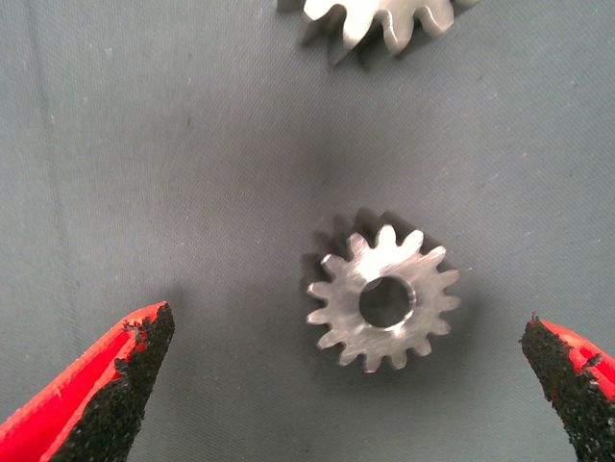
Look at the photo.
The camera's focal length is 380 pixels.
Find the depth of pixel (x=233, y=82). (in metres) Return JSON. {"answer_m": 0.104}
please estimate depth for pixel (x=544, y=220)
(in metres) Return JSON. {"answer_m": 0.128}
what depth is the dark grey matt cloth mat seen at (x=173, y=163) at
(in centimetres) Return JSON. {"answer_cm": 10.7}
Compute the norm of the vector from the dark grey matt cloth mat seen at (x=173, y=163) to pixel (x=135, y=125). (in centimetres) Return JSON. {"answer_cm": 1.4}
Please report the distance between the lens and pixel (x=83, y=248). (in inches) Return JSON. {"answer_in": 4.4}
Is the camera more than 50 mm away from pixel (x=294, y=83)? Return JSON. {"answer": true}
